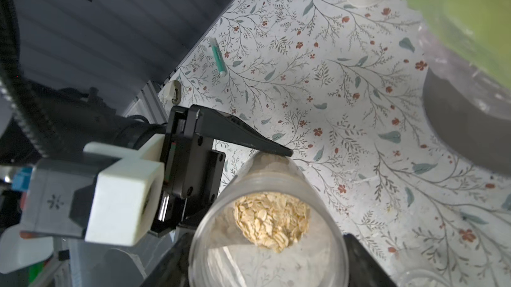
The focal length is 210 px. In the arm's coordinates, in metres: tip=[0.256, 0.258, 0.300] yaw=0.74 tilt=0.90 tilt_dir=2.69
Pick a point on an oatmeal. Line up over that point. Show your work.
Oatmeal: at (273, 222)
Going straight down, the gripper lands at: (302, 236)
Offset right in the picture ≈ -0.018 m
Offset up in the picture ≈ 0.007 m
Picture right, in the arm's axes = (cos(yaw), sin(yaw)) = (cos(0.74), sin(0.74)) = (0.738, 0.674)
Picture up, in the arm's axes = (-sin(yaw), cos(yaw)) = (-0.674, 0.738)
Move = offset right × picture right + offset up × picture up = -0.018 × (0.738, 0.674) + 0.007 × (-0.674, 0.738) = (-0.018, -0.007) m
Goal = tip + move = (0.256, 0.258) + (-0.018, -0.007) = (0.238, 0.251) m
Length of the move = √((-0.018)² + (-0.007)²) = 0.019 m
Lined up to begin with (within 0.02 m)? 0.019 < 0.02, so yes
